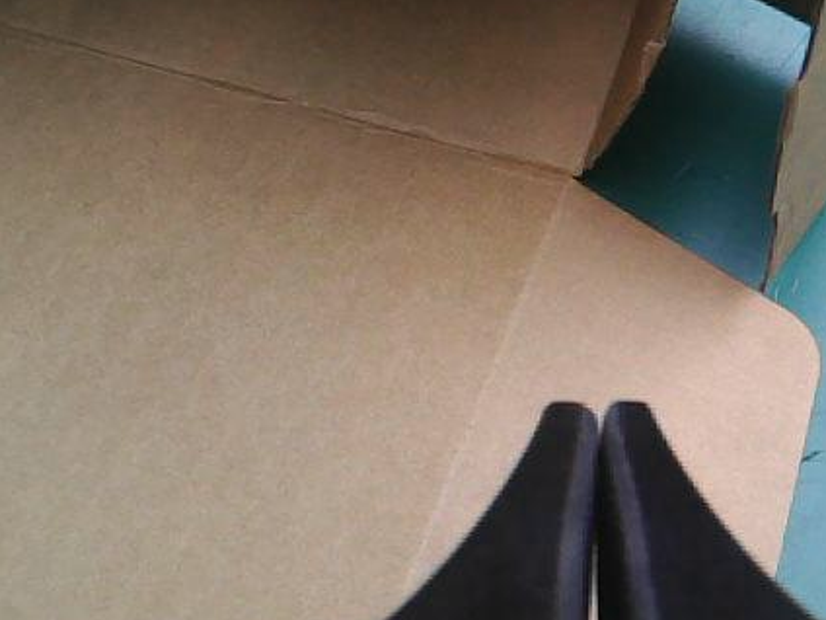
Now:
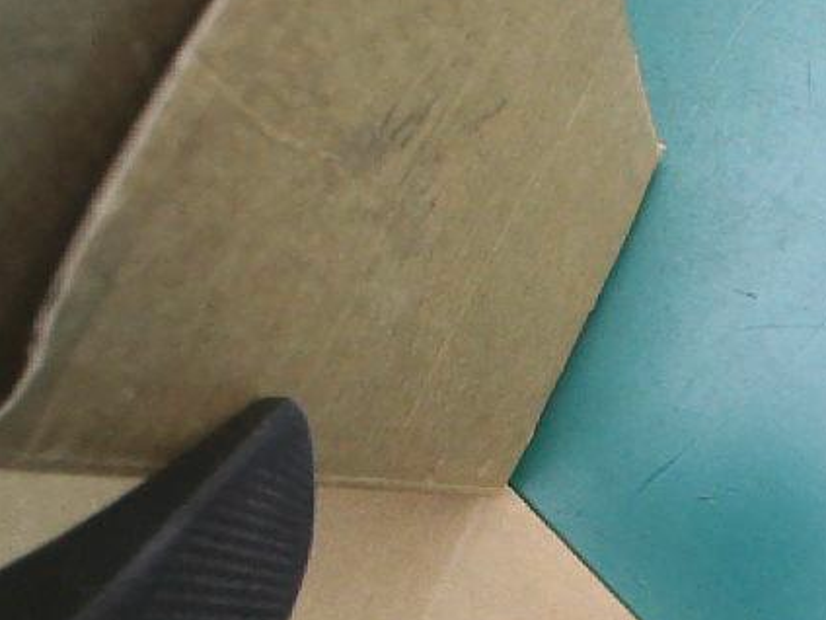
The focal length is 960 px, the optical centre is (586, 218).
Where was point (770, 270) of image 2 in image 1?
[740, 38]
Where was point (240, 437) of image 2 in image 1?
on the gripper
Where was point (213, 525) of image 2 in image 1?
on the gripper
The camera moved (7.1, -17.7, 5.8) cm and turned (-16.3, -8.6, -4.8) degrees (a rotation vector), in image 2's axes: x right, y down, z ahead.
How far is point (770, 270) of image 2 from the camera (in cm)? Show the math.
Match in image 1: (740, 38)
Lens distortion: small
Corrected for the turn = (740, 38) rotated by (16.3, 8.6, 4.8) degrees = (947, -261)
Shift in y = -261 - 270 = -531 px
Pixels from centre = -261 - 218 = -479 px
Depth = (focal length × move down - pixels from centre × move ahead) / shift = (960 × (-17.7) - (-479) × 5.8) / (-531) = (-16992 - (-2778.2)) / (-531) = -14213.8 / (-531) = 26.8 cm
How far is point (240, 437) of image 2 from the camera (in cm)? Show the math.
Match in image 1: it moves with the camera, so can't triangulate
Depth by eye ≈ 10.5 cm
